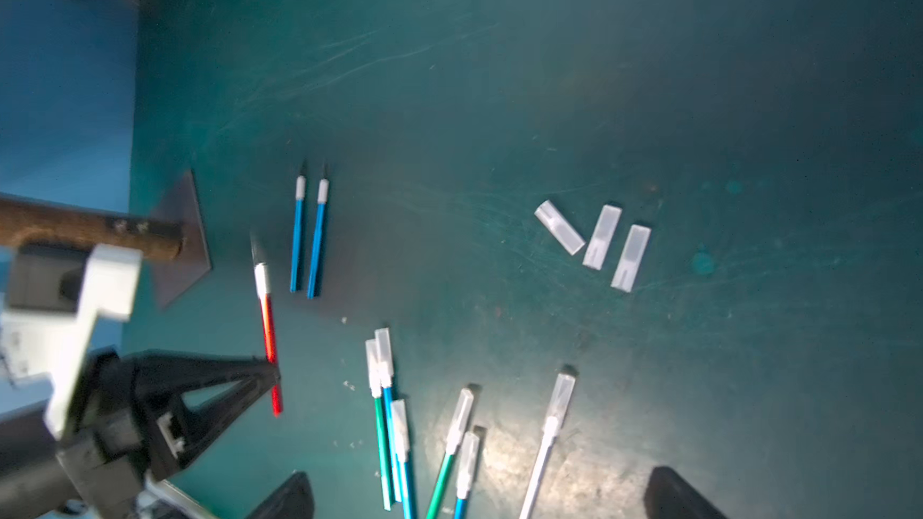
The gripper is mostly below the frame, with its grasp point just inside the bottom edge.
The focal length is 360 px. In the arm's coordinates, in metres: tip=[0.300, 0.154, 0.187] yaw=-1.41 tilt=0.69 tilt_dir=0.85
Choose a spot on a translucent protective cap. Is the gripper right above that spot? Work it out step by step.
Translucent protective cap: pixel (463, 409)
Where the gripper would land: (591, 385)
Gap right in the picture ≈ -0.099 m
Gap up in the picture ≈ -0.025 m
Picture right, in the arm's axes = (cos(yaw), sin(yaw)) = (cos(-1.41), sin(-1.41)) = (0.160, -0.987)
Picture up, in the arm's axes = (-sin(yaw), cos(yaw)) = (0.987, 0.160)
Move = gap right × picture right + gap up × picture up = -0.099 × (0.160, -0.987) + (-0.025) × (0.987, 0.160) = (-0.041, 0.094) m
New position = tip + move = (0.300, 0.154) + (-0.041, 0.094) = (0.259, 0.248) m
Distance to move = √((-0.041)² + 0.094²) = 0.103 m
Lined up (within 0.02 m)? 0.103 ≥ 0.02, so no
